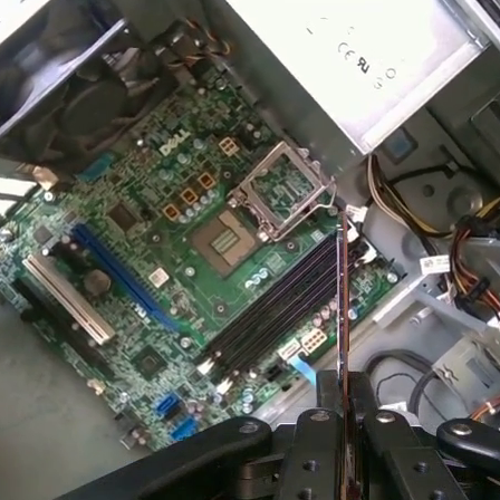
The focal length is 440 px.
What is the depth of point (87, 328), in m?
0.33
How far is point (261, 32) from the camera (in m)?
0.20
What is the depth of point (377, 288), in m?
0.36
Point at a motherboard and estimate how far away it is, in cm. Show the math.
Location: (173, 271)
Edges: (75, 368), (313, 163)
Apparent size = sqrt((313 - 75)**2 + (368 - 163)**2) = 314 px
Actual size ~ 24.8 cm
Distance = focal length * actual size / apparent size = 440 * 24.8 / 314 = 34.8 cm
